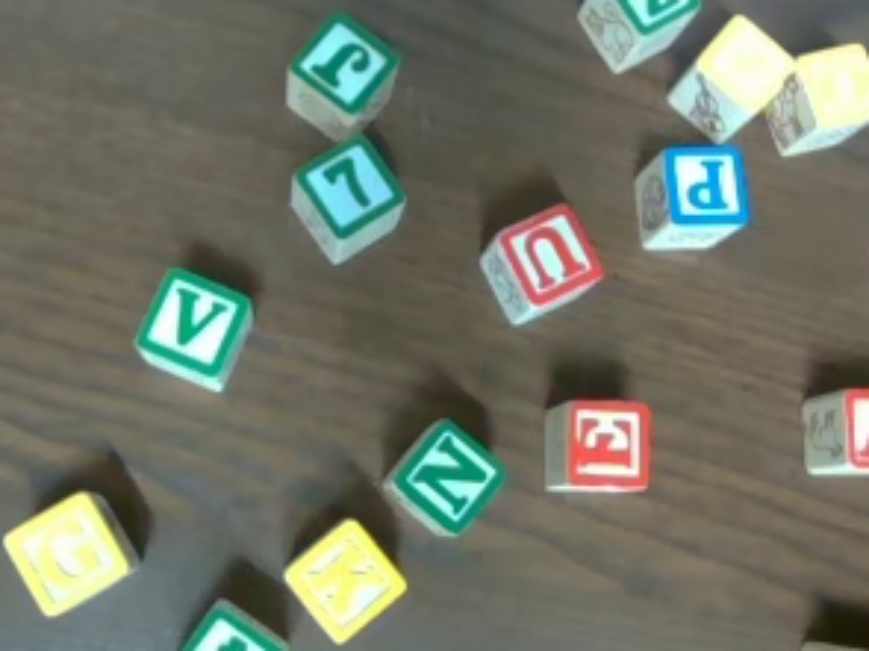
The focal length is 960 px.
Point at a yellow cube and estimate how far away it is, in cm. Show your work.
Location: (346, 584)
Edge pixels: (316, 545), (376, 618)
Apparent span = √((376 − 316)² + (618 − 545)²) = 94 px
Actual span ≈ 3.1 cm
Depth = focal length × actual span / apparent span = 960 × 3.1 / 94 = 31.7 cm
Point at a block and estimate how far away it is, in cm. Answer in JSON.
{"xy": [640, 4], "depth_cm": 35.8}
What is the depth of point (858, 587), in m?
0.368
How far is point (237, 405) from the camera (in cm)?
34.9
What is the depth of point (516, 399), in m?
0.362
